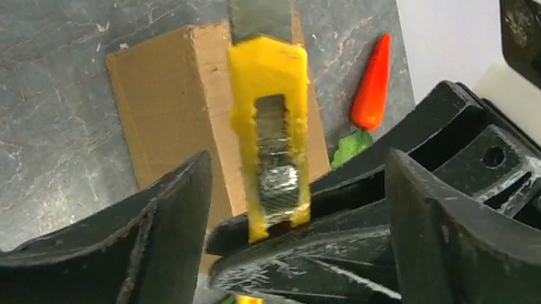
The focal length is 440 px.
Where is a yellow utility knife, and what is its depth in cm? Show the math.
Pixel: (268, 64)
Edge pixels: (234, 105), (306, 103)
Apparent size = √((306 − 234)² + (105 − 103)²) = 72 px
Real size ≈ 2.2 cm
Distance = focal length × real size / apparent size = 440 × 2.2 / 72 = 13.4 cm
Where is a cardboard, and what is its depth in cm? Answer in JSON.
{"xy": [171, 79], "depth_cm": 32.8}
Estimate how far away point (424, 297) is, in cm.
10.1
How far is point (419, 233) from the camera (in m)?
0.106
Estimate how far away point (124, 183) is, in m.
0.396
